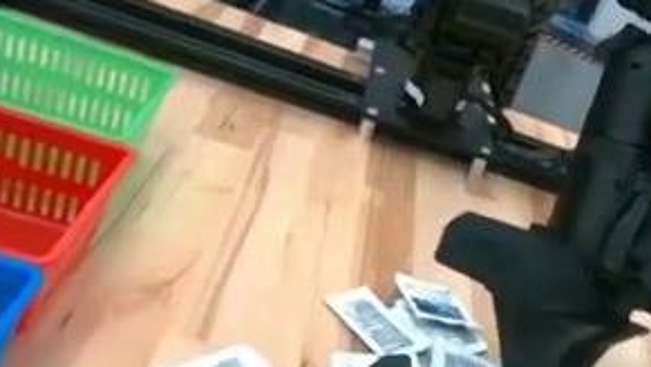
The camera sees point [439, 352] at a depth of 42.1 cm.
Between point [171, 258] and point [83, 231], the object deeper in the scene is point [171, 258].
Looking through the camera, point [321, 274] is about 46.4 cm away.
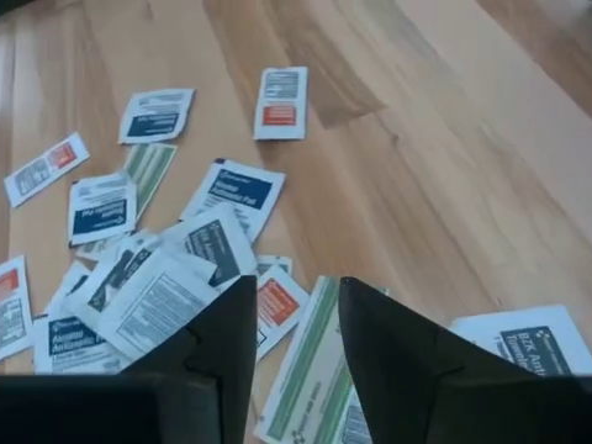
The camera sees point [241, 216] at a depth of 23.0 cm.
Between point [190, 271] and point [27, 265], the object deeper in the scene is point [27, 265].
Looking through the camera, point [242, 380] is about 7.9 cm away.
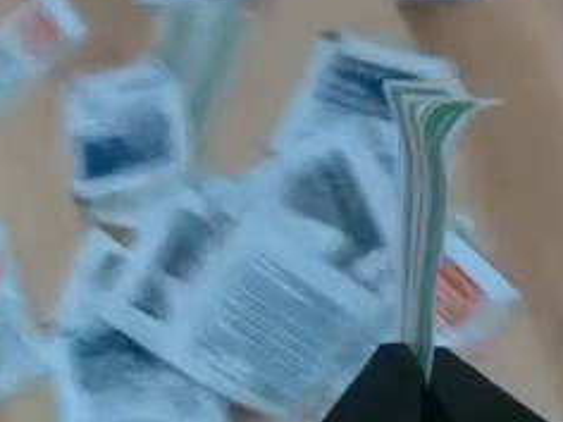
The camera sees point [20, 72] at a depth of 31.6 cm.
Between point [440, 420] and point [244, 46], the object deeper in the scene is point [244, 46].
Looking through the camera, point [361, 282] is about 23.5 cm away.
